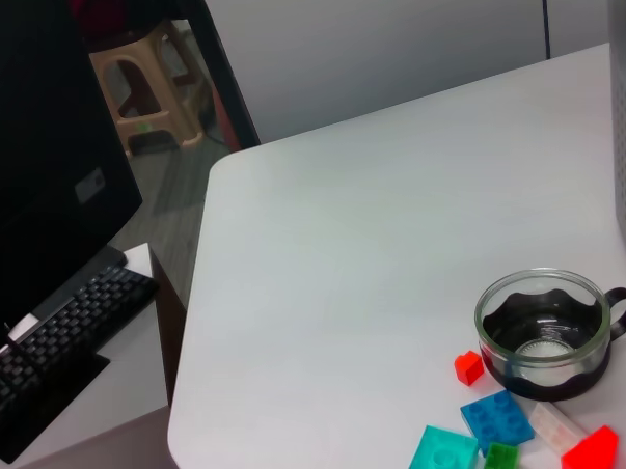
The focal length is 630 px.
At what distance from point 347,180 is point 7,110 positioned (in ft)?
1.297

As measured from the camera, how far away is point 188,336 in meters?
0.519

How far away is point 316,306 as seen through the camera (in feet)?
1.643

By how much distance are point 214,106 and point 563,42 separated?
2197 millimetres

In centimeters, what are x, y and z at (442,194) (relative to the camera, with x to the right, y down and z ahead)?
(11.6, -3.6, 56.4)

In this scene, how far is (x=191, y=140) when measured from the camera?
8.642ft

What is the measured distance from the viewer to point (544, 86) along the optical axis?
65.2 cm

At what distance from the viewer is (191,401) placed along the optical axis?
463 millimetres

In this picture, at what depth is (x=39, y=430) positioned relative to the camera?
753mm

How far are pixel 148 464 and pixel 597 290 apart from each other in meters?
0.600

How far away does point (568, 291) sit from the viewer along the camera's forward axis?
396mm

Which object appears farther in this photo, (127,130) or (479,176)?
(127,130)

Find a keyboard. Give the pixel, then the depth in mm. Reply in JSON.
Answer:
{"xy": [52, 335], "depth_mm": 855}

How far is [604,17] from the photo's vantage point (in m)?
0.755

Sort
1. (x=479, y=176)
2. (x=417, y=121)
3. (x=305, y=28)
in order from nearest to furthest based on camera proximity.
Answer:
(x=479, y=176)
(x=417, y=121)
(x=305, y=28)

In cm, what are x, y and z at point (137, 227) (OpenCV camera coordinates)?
(-61.8, -2.4, 222.9)

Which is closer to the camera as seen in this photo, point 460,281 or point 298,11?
point 460,281

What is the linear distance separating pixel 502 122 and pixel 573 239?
19.0 cm
